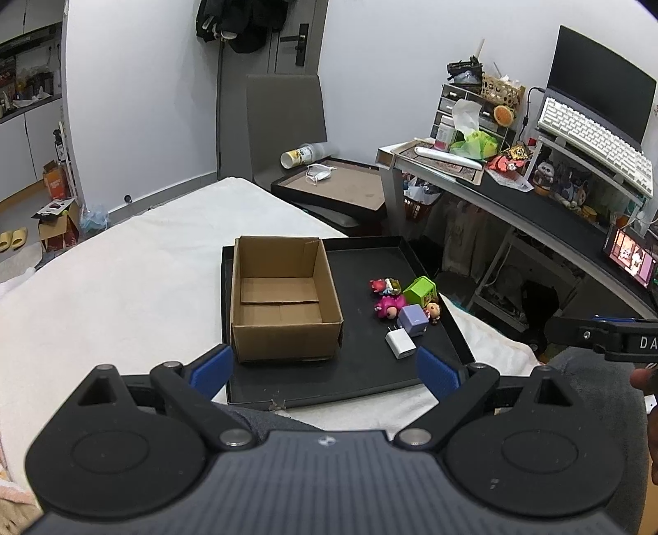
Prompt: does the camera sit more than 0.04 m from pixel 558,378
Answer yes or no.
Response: yes

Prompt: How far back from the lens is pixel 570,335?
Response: 15.3 cm

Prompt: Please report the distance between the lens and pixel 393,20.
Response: 82.0 cm

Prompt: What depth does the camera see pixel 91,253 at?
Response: 60.1 cm

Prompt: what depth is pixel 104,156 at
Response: 124.9 cm

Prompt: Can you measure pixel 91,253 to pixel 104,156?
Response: 107.4 cm

